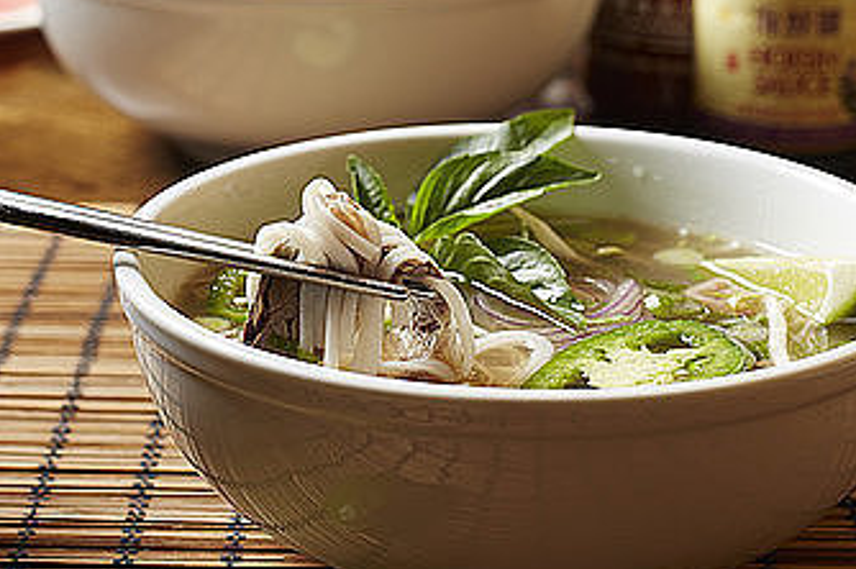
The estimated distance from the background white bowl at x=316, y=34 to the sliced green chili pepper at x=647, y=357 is 25 centimeters.
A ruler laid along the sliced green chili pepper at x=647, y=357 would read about 5 centimeters.
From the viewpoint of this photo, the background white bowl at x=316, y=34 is 90 centimeters away.
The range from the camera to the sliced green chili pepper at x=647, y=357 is 68 centimeters.
